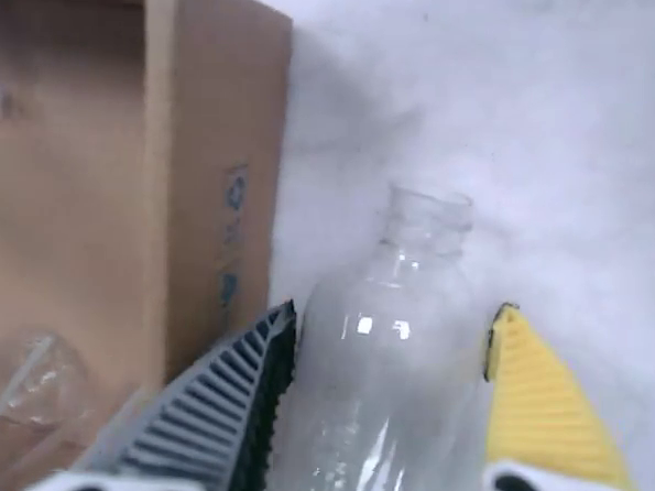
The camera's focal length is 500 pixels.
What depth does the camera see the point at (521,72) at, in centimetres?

11.8

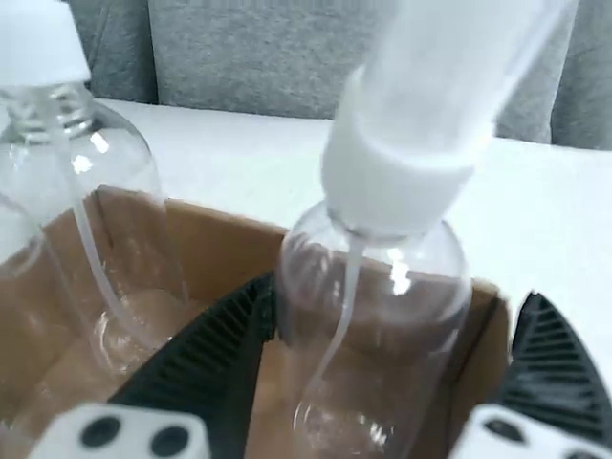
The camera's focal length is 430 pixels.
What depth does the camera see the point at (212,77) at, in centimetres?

33.1

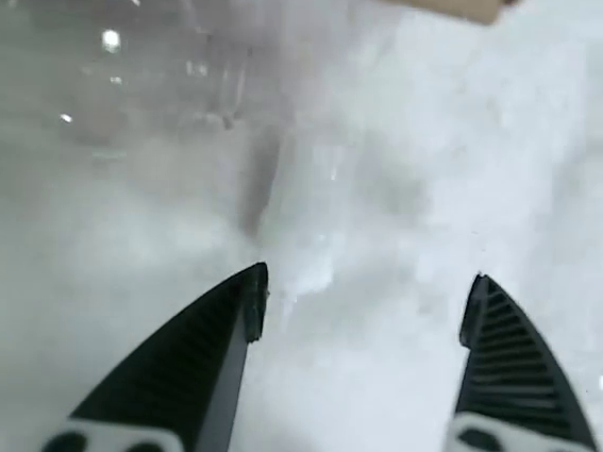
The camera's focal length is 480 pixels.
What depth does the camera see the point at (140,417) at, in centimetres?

8.3

